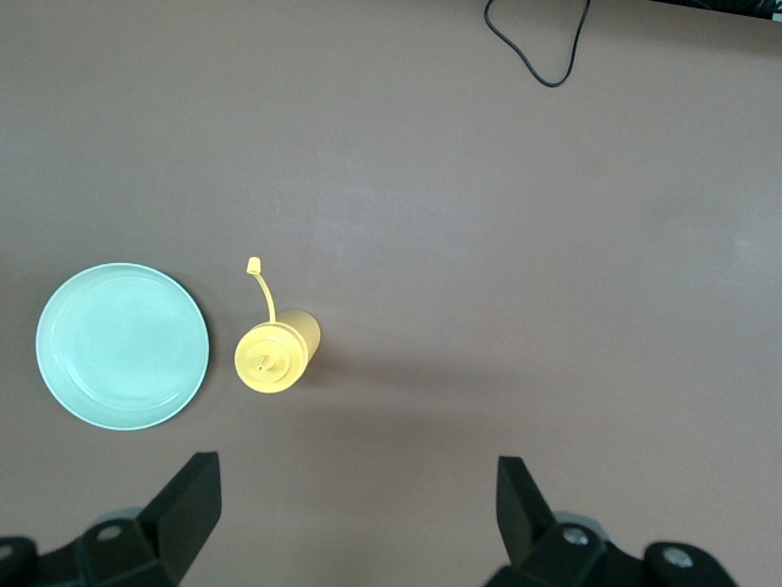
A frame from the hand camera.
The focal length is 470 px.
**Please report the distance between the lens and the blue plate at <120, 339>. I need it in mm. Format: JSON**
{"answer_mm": 569}

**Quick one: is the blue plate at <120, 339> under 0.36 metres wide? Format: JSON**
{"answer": true}

